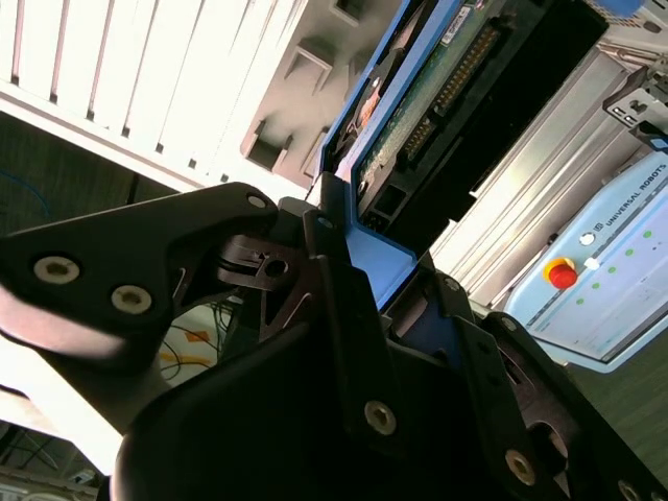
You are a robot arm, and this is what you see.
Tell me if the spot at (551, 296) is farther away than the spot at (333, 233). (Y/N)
Y
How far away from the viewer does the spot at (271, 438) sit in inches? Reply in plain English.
Its depth is about 2.4 inches.
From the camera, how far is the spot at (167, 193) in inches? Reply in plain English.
55.3 inches from the camera.
